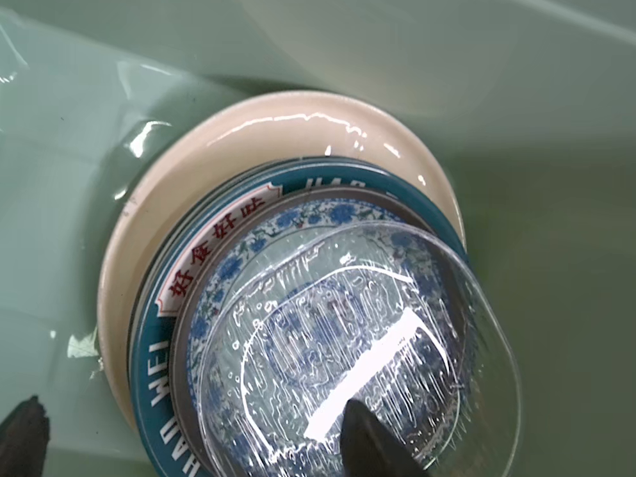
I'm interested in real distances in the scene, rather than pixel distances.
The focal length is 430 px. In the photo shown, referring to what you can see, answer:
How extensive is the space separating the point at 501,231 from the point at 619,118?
10.2cm

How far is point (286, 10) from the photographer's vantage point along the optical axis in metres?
0.15

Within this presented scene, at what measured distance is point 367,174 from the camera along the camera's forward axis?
0.698 feet

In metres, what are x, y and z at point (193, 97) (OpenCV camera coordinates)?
(-0.068, -0.073, 0.224)

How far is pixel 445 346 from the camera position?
0.26 meters

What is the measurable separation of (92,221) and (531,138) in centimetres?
21.8

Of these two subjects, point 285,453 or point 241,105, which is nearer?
point 241,105

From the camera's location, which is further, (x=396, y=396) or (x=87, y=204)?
(x=396, y=396)

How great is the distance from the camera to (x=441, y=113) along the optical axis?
0.22m

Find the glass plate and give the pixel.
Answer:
(339, 317)

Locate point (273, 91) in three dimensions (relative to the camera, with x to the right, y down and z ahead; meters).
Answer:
(-0.024, -0.073, 0.223)

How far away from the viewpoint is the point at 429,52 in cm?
17.0

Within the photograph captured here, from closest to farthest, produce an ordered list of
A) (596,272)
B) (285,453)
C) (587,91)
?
1. (587,91)
2. (285,453)
3. (596,272)

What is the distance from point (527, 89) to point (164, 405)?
19.5cm

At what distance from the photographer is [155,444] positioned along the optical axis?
0.20 meters

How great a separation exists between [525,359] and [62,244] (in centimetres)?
25.0

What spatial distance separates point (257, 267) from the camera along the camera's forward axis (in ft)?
0.67

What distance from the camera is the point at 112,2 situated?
153 mm
